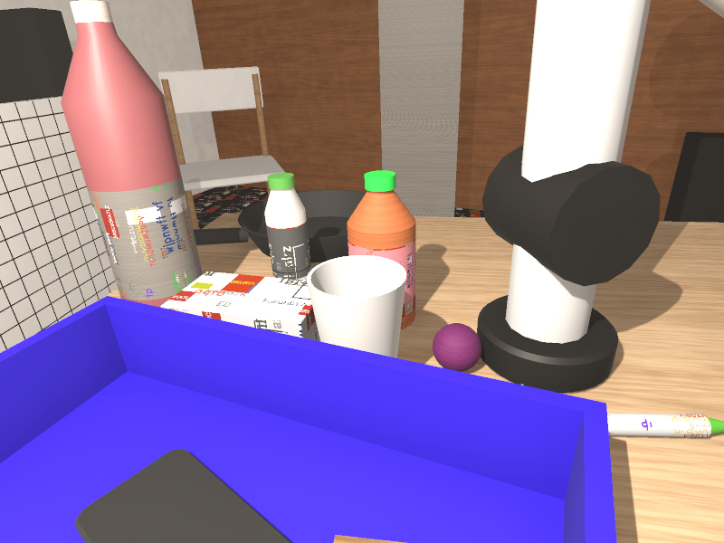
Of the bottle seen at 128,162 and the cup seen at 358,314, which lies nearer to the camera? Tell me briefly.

Looks like the cup.

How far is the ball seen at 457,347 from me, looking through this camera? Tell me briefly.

About 38.5 cm.

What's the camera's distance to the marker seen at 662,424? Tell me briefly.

32.4 cm.

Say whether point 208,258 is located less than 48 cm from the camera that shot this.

no

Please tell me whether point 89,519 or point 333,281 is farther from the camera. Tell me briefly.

Point 333,281, I'd say.

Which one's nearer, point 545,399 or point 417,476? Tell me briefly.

Point 545,399, by the look of it.

